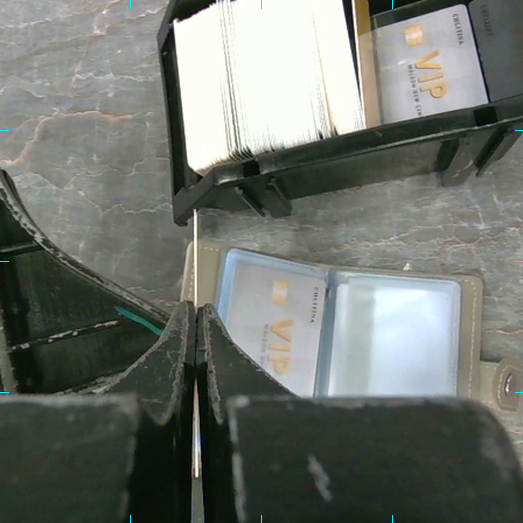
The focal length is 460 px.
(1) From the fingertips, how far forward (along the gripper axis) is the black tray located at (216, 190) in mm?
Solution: 74 millimetres more.
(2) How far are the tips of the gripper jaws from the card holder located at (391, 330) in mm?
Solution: Something like 136 millimetres.
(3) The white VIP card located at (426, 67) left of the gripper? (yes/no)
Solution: no
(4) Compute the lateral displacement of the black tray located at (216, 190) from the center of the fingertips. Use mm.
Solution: Close to 9 millimetres to the right.
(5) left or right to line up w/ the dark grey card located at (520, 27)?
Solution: I'm going with right.
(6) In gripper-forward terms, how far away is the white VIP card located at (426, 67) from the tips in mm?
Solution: Approx. 154 millimetres.
